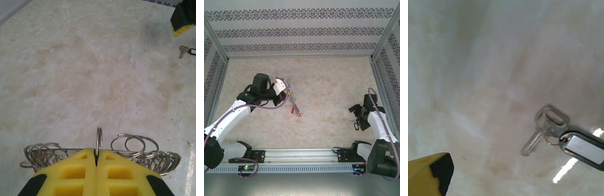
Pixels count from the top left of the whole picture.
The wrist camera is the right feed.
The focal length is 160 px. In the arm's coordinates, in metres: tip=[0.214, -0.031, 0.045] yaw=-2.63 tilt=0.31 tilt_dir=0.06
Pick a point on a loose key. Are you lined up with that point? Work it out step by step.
Loose key: at (543, 130)
Spot straight below the gripper: (544, 130)
Gap right in the picture ≈ 0.000 m
Gap up in the picture ≈ -0.001 m
Picture right, in the arm's axes = (cos(yaw), sin(yaw)) = (cos(-2.63), sin(-2.63)) = (-0.872, -0.490)
Picture up, in the arm's axes = (-sin(yaw), cos(yaw)) = (0.490, -0.872)
Move = gap right × picture right + gap up × picture up = 0.000 × (-0.872, -0.490) + (-0.001) × (0.490, -0.872) = (0.000, 0.001) m
New position = tip + move = (0.214, -0.031) + (0.000, 0.001) = (0.214, -0.030) m
Distance to move = √(0.000² + 0.001²) = 0.001 m
Lined up (within 0.02 m)? 0.001 < 0.02, so yes
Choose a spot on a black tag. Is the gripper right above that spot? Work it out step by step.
Black tag: at (586, 148)
Spot straight below the gripper: (544, 130)
Gap right in the picture ≈ 0.033 m
Gap up in the picture ≈ -0.012 m
Picture right, in the arm's axes = (cos(yaw), sin(yaw)) = (cos(-2.63), sin(-2.63)) = (-0.872, -0.490)
Picture up, in the arm's axes = (-sin(yaw), cos(yaw)) = (0.490, -0.872)
Move = gap right × picture right + gap up × picture up = 0.033 × (-0.872, -0.490) + (-0.012) × (0.490, -0.872) = (-0.035, -0.006) m
New position = tip + move = (0.214, -0.031) + (-0.035, -0.006) = (0.179, -0.037) m
Distance to move = √((-0.035)² + (-0.006)²) = 0.036 m
Lined up (within 0.02 m)? 0.036 ≥ 0.02, so no
